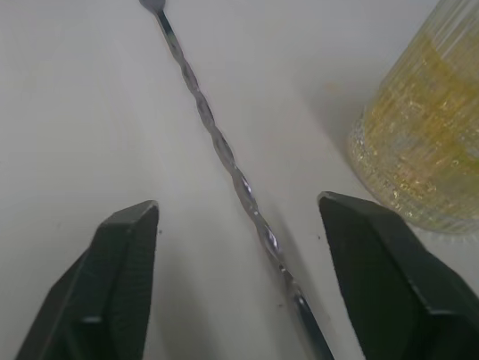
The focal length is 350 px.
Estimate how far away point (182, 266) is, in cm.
10.7
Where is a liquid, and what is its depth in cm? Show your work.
Pixel: (420, 145)
Opposite edges: (421, 32), (421, 225)
Size in pixels = 225 - 32 = 193 px
Physical size ~ 6.8 cm
Depth = focal length * physical size / size in pixels = 350 * 6.8 / 193 = 12.3 cm
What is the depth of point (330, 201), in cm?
9.1
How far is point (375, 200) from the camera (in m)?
0.138
